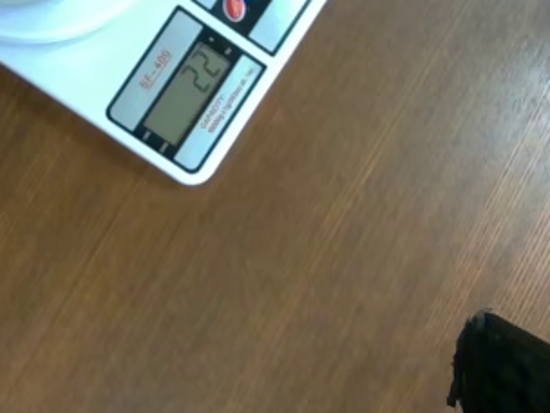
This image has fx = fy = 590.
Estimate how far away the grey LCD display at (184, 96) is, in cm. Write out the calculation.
True size ≈ 5.0 cm
Opposite edges: (159, 134), (214, 53)
Size in pixels = √((214 − 159)² + (134 − 53)²) = 98 px
Distance from the camera = focal length × true size ÷ size in pixels = 590 × 5.0 ÷ 98 = 30.1 cm
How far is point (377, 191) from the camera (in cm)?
31.3
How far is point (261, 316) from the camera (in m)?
0.306
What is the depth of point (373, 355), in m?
0.304
